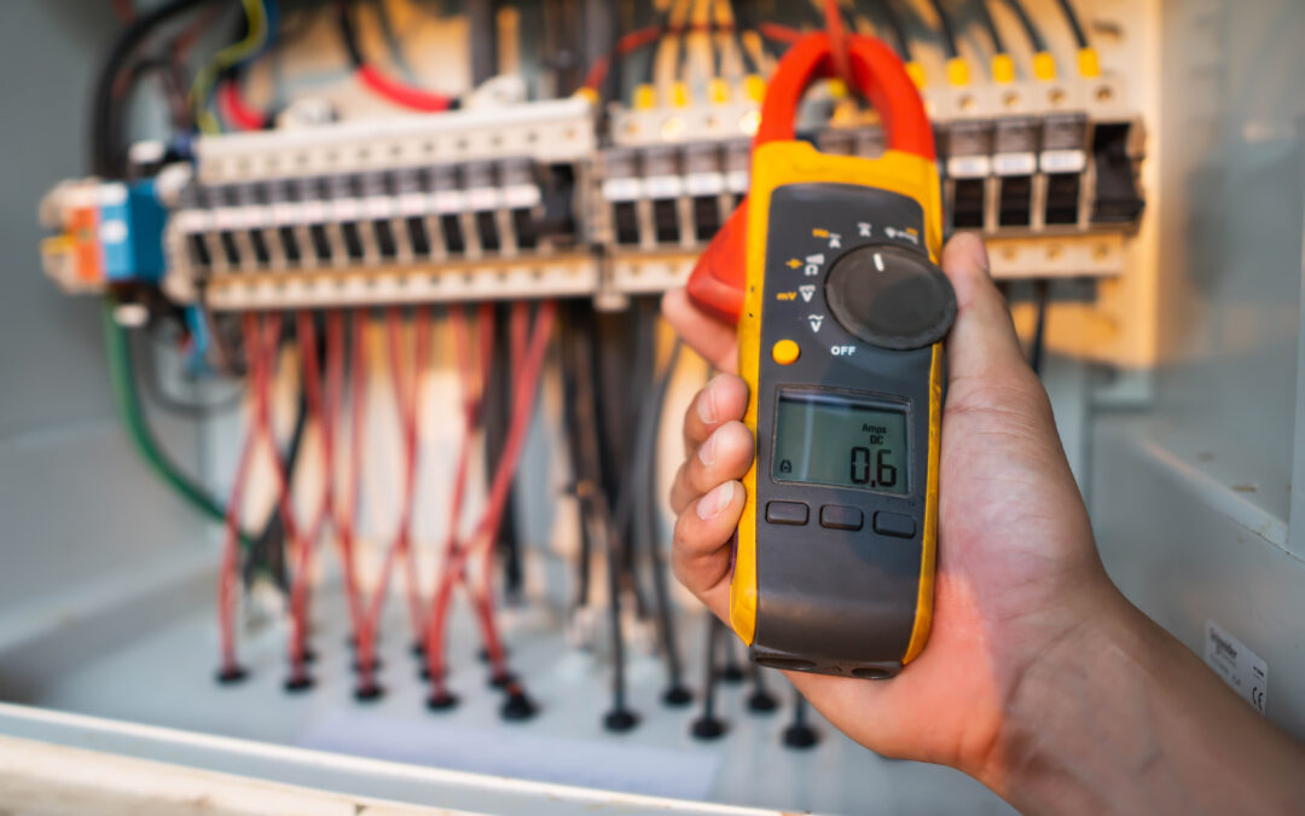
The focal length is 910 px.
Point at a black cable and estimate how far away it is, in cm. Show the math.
Location: (599, 509)
Opposite edges: (580, 306), (626, 729)
Size in the image = √((626 - 580)² + (729 - 306)²) = 425 px
True size ≈ 23.2 cm
Depth = focal length · true size / size in the image = 910 · 23.2 / 425 = 49.7 cm
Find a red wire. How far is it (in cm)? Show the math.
Location: (462, 470)
Opposite edges: (434, 680), (483, 304)
Size in the image = √((483 - 434)² + (680 - 304)²) = 379 px
True size ≈ 21.4 cm
Depth = focal length · true size / size in the image = 910 · 21.4 / 379 = 51.4 cm
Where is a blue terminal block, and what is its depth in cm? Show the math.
Location: (132, 232)
Opposite edges: (127, 183), (135, 282)
Size in the image = √((135 - 127)² + (282 - 183)²) = 99 px
True size ≈ 5.5 cm
Depth = focal length · true size / size in the image = 910 · 5.5 / 99 = 50.6 cm
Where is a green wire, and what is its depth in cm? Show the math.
Location: (140, 426)
Opposite edges: (100, 311), (242, 545)
Size in the image = √((242 - 100)² + (545 - 311)²) = 274 px
True size ≈ 16.9 cm
Depth = focal length · true size / size in the image = 910 · 16.9 / 274 = 56.1 cm
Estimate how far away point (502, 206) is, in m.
0.461
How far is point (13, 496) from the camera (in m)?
0.516
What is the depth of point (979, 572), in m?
0.315
